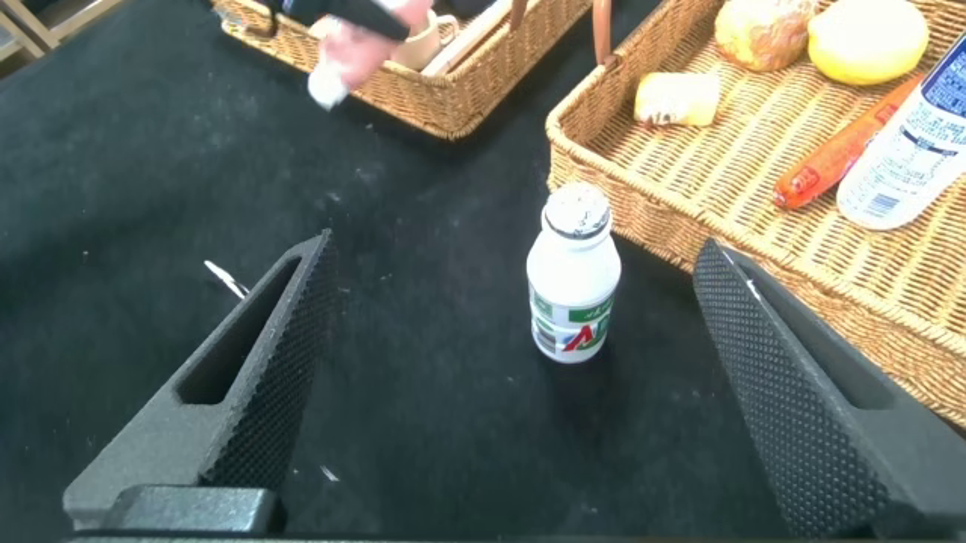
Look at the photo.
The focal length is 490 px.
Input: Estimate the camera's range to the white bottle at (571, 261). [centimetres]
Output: The depth of the white bottle at (571, 261) is 24.6 cm.
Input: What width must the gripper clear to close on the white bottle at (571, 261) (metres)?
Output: The width of the white bottle at (571, 261) is 0.049 m.
